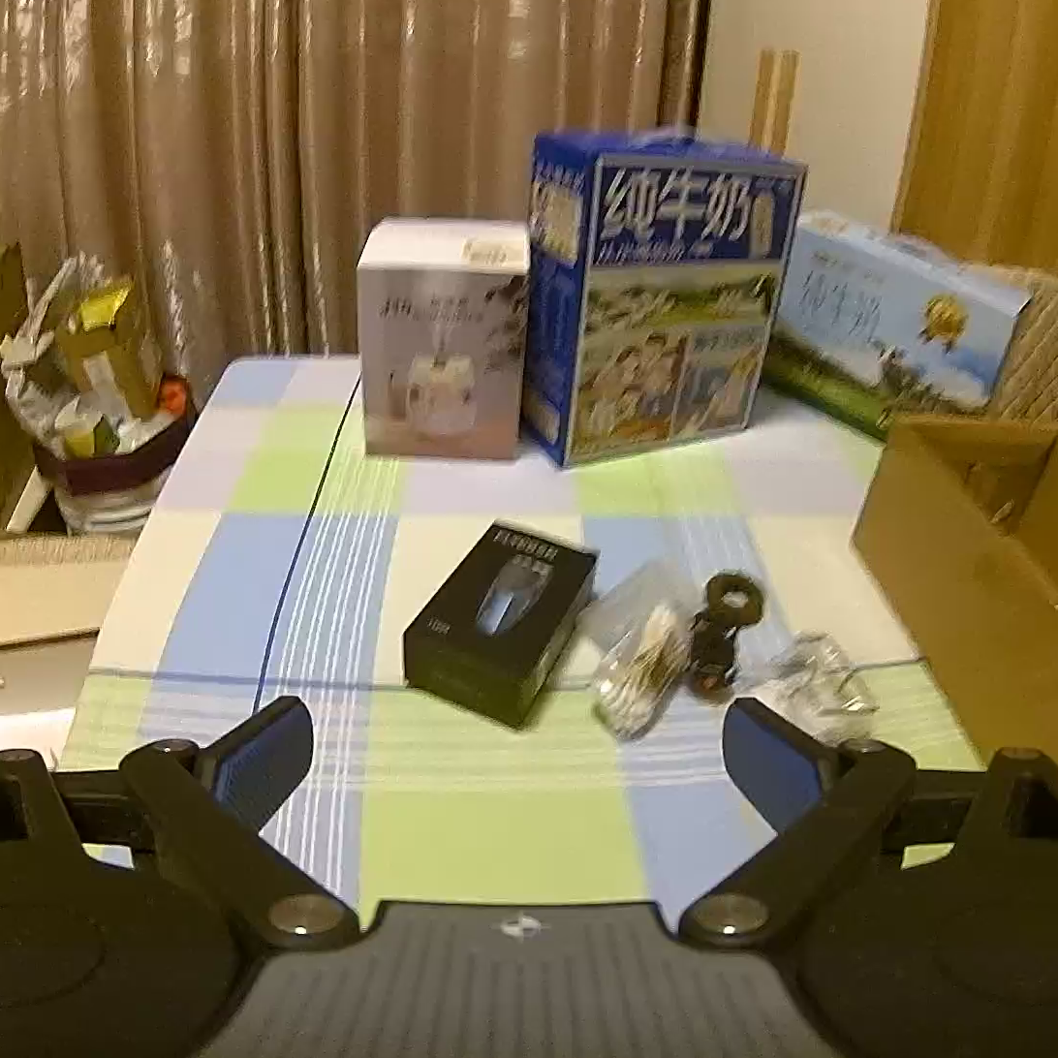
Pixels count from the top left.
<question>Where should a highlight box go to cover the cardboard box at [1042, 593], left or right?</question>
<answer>Right.</answer>
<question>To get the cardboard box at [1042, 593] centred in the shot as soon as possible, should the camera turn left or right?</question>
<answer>Right.</answer>
